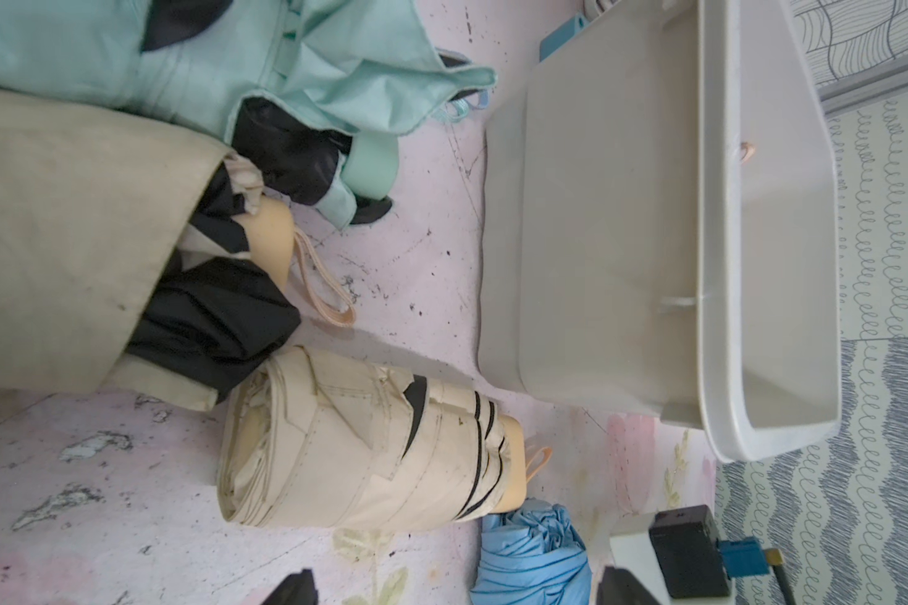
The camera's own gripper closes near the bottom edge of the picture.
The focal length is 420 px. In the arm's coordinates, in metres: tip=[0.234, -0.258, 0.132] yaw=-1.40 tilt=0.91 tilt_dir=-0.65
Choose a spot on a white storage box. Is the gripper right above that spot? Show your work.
White storage box: pixel (658, 297)
Spot straight below the gripper: (307, 523)
Gap right in the image ≈ 0.092 m
Gap up in the image ≈ 0.078 m
Image right, in the arm's axes = (cos(yaw), sin(yaw)) = (cos(-1.40), sin(-1.40)) = (0.170, -0.985)
Image up, in the arm's axes = (-sin(yaw), cos(yaw)) = (0.985, 0.170)
Move = gap right × image right + gap up × image up = 0.092 × (0.170, -0.985) + 0.078 × (0.985, 0.170) = (0.092, -0.077) m
Target = tip + move = (0.234, -0.258) + (0.092, -0.077) = (0.326, -0.335) m
Length of the move = √(0.092² + (-0.077)²) = 0.120 m
Lined up (within 0.02 m)? 0.120 ≥ 0.02, so no
